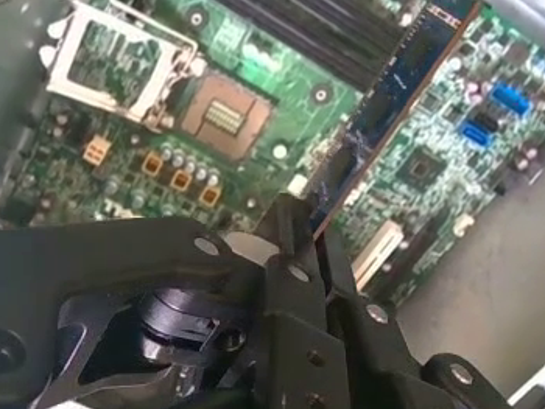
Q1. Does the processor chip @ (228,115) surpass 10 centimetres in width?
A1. no

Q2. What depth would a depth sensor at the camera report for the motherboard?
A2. 31.9 centimetres

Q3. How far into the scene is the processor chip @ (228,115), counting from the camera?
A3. 33.5 centimetres

